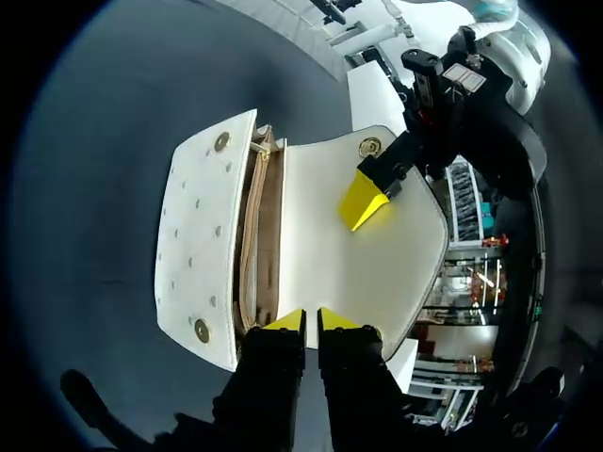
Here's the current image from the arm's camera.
From the camera, how far is the spot at (446, 229)?
Somewhere near 114 millimetres.
From the camera, how far is the spot at (303, 177)?
Somewhere near 177 millimetres.
From the camera, how far is the spot at (321, 79)?
Somewhere near 472 millimetres.
From the camera, how far is the spot at (480, 220)?
Somewhere near 1788 millimetres.
